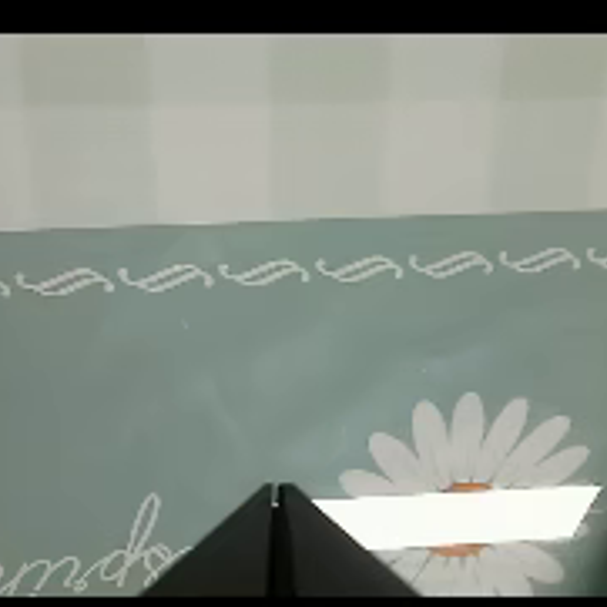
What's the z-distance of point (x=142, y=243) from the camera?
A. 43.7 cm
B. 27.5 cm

B

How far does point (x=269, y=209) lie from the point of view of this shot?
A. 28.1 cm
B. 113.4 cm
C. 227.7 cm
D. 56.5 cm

A

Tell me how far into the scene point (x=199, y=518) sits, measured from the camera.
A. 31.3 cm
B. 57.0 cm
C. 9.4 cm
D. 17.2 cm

A

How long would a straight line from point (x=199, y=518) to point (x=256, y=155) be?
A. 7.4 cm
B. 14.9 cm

B

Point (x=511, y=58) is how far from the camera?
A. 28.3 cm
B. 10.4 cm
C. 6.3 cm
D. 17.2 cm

A

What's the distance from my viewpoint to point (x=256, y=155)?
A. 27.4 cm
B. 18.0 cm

A

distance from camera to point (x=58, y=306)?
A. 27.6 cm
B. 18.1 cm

A

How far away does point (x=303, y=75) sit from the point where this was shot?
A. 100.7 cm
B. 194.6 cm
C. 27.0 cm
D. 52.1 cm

C

